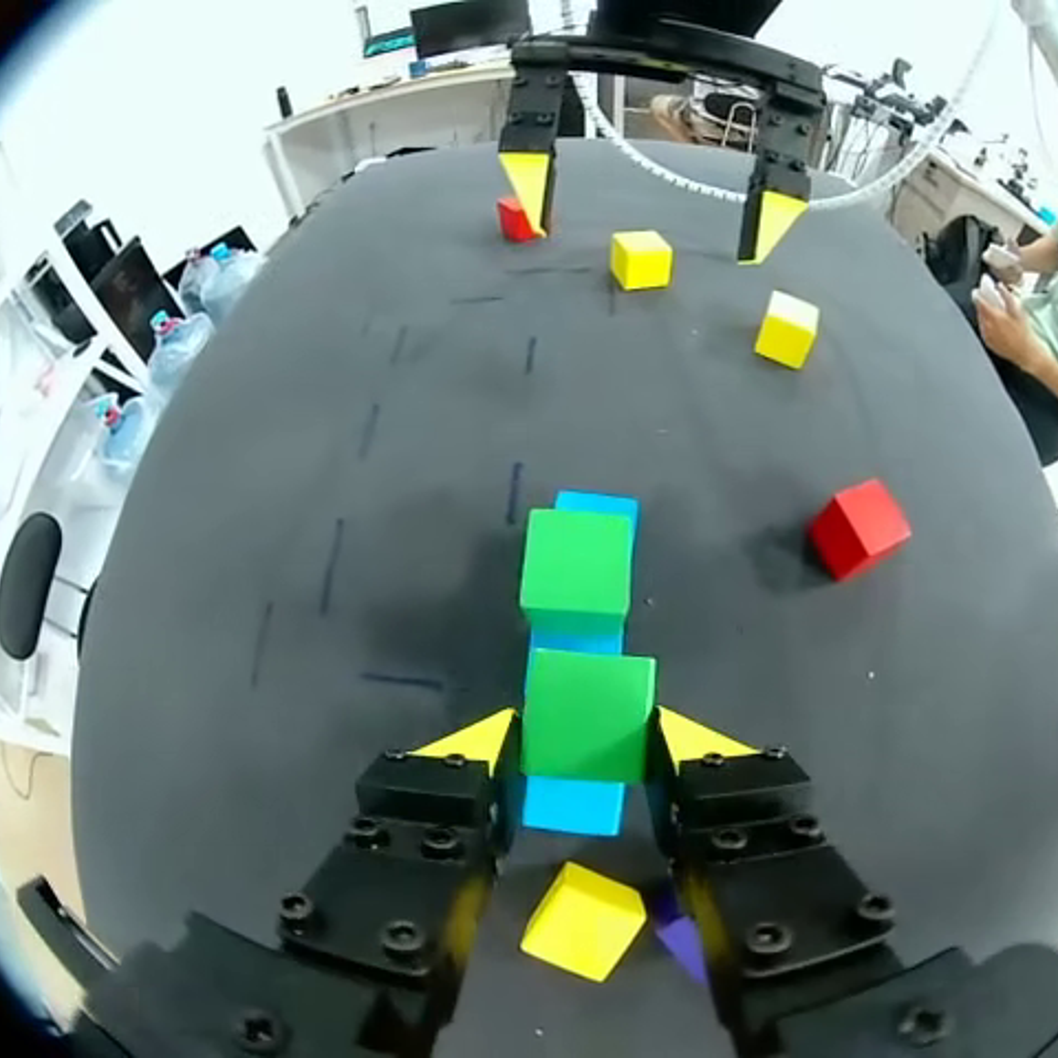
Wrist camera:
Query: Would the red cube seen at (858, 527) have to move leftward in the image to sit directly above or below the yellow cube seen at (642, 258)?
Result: yes
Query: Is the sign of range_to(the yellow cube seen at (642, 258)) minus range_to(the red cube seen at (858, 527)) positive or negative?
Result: positive
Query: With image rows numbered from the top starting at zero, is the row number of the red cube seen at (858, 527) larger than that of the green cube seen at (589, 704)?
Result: no
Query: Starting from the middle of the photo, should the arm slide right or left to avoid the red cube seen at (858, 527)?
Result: left
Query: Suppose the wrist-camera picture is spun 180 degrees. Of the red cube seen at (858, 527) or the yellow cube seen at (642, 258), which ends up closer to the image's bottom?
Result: the yellow cube
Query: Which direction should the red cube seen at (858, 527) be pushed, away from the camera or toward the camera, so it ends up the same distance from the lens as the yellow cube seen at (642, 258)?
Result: away from the camera
